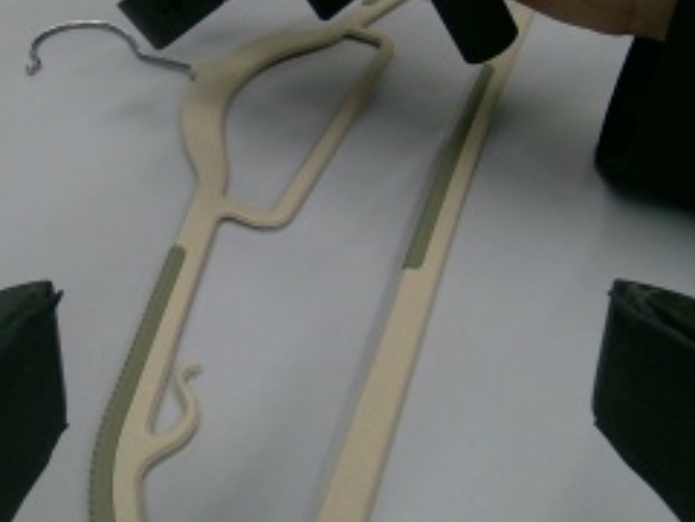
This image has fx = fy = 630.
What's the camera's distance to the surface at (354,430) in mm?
173

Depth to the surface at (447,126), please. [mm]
281

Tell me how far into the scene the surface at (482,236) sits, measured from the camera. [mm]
237

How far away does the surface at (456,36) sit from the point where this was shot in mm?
261

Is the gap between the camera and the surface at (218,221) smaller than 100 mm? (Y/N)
N.

